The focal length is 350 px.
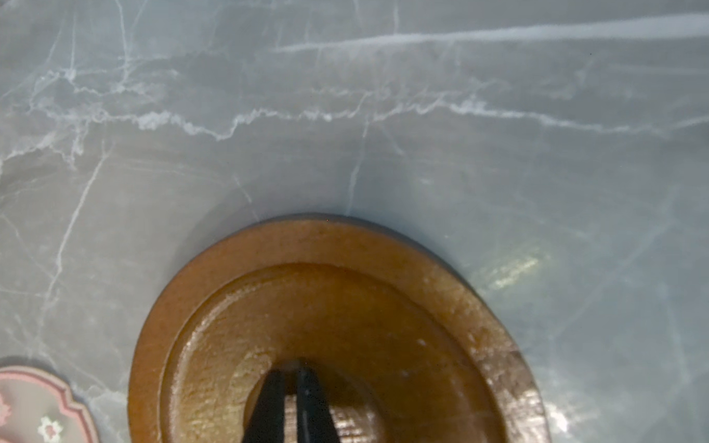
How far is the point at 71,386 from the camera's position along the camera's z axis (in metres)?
0.110

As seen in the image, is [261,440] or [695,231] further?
[695,231]

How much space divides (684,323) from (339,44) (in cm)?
10.1

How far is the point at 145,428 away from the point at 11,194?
0.087m

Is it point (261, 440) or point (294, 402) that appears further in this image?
point (294, 402)

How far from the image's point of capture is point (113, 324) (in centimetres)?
10.6

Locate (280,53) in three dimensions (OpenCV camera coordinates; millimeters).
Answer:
(-21, -44, 92)

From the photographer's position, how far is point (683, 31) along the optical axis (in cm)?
8.8

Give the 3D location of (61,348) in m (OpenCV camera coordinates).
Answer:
(-0.101, 0.042, 0.109)

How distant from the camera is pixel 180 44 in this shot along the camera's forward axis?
0.304 ft

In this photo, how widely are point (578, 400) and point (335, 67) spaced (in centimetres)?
9.8

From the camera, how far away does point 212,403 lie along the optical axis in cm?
9.8

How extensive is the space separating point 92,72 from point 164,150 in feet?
0.114

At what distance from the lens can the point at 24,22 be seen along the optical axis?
0.093 meters

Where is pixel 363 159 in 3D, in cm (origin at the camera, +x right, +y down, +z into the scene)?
(0.2, -1.6, 9.5)

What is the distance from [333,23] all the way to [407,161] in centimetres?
4.0

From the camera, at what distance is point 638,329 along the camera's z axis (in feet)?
0.322

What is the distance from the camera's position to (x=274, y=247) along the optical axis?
9.0 centimetres

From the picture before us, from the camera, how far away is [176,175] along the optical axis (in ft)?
0.322

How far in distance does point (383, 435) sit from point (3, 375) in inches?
5.13
